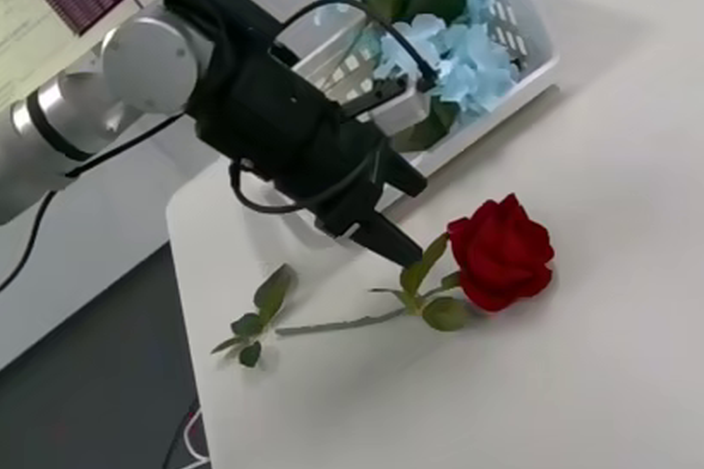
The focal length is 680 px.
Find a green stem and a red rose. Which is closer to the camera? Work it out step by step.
Green stem: at (368, 320), depth ≈ 67.0 cm
Red rose: at (497, 255), depth ≈ 56.6 cm
Compare the depths: 56.6 < 67.0
Answer: red rose
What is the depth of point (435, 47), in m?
0.728
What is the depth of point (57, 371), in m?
2.569
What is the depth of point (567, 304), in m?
0.553
